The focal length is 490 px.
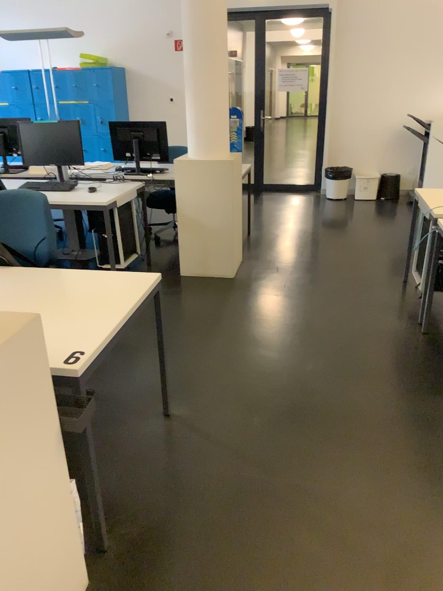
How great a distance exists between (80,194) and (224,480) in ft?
8.54

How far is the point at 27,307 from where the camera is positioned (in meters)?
1.82

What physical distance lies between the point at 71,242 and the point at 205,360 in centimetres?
231

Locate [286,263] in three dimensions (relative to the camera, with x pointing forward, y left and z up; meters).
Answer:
(4.37, -0.58, 0.23)

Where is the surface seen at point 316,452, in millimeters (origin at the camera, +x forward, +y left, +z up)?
(2117, -410, -701)

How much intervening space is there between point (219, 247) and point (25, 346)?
2898mm

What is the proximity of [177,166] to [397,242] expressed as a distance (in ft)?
7.69

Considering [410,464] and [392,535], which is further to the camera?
[410,464]

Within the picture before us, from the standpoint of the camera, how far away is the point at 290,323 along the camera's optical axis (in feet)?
10.8

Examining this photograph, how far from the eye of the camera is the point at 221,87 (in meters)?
3.75

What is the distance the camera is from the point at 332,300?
3.60 m

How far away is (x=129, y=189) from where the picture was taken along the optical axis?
4012 millimetres

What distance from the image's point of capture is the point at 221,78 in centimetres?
373

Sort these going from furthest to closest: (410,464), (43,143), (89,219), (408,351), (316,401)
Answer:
1. (89,219)
2. (43,143)
3. (408,351)
4. (316,401)
5. (410,464)

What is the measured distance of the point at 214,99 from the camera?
3.75 m

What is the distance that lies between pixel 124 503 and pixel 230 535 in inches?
16.9

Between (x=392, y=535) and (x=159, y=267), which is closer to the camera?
(x=392, y=535)

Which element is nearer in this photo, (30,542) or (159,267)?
(30,542)

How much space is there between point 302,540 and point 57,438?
94 centimetres

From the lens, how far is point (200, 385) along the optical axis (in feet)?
8.60

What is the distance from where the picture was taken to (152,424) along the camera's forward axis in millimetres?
2307

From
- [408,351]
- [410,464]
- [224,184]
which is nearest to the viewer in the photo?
[410,464]

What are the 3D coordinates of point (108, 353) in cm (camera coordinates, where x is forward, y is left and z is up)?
(289, 66, -38)
